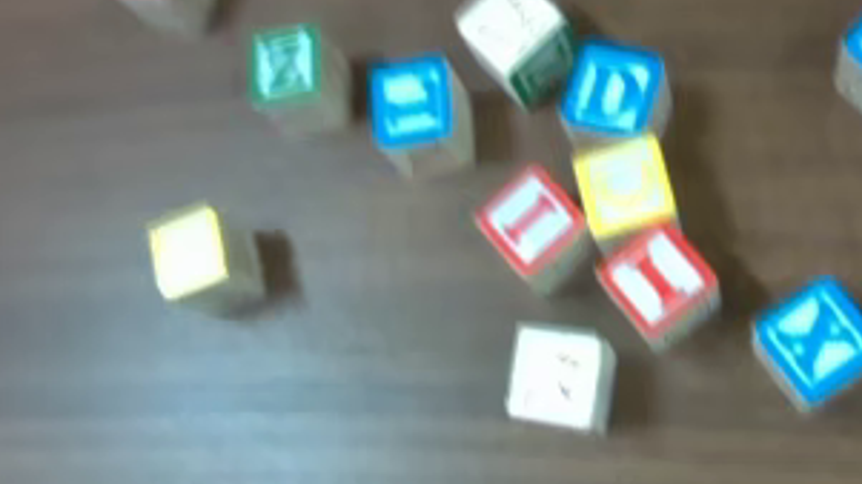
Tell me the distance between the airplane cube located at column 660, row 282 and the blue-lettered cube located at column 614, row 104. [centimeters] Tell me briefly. Approximately 7 centimetres.
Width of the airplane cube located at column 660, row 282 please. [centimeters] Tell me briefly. 3 centimetres, roughly.
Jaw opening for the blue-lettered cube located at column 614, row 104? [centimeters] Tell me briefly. My estimate is 4 centimetres.
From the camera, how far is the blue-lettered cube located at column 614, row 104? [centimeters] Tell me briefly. Maybe 32 centimetres.
